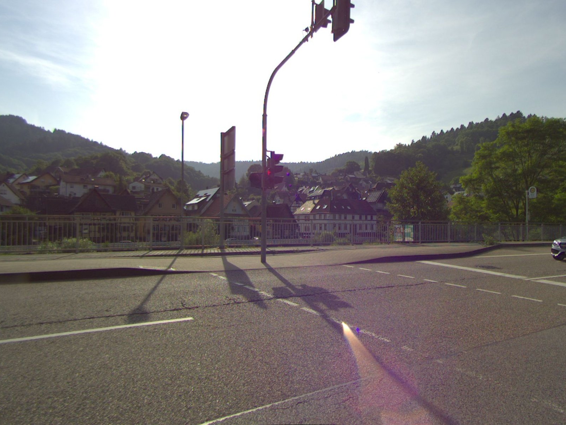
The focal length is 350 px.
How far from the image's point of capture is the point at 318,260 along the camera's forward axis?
444 inches

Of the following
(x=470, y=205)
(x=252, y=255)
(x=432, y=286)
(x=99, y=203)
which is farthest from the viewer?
(x=99, y=203)

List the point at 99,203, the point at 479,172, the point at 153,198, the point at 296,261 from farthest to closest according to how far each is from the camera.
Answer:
the point at 153,198 → the point at 99,203 → the point at 479,172 → the point at 296,261

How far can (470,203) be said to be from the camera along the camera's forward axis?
3289 cm

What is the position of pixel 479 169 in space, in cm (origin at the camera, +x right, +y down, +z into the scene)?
(1783, -379, 3059)

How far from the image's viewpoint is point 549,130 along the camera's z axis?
83.5 feet

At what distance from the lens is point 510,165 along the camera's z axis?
30638 millimetres

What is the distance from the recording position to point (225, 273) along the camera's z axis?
8.66m

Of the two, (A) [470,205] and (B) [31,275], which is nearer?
(B) [31,275]

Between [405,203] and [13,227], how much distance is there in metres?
22.7

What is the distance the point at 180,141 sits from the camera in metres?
13.8

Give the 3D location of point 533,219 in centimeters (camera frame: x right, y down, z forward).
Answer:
(1930, 54, 2566)

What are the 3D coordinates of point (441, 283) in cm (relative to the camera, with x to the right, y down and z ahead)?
(354, 153, 757)

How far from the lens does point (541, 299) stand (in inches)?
244

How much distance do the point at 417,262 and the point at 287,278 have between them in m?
5.10

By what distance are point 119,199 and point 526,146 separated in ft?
221

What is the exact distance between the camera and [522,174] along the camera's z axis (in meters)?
26.9

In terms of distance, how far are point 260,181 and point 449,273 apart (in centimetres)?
601

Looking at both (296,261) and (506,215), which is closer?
(296,261)

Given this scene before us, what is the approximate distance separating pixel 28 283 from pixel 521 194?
3100 centimetres

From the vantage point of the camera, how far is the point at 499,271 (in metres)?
9.43

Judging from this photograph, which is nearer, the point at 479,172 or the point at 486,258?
the point at 486,258

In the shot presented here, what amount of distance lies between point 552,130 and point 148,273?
30.3 m
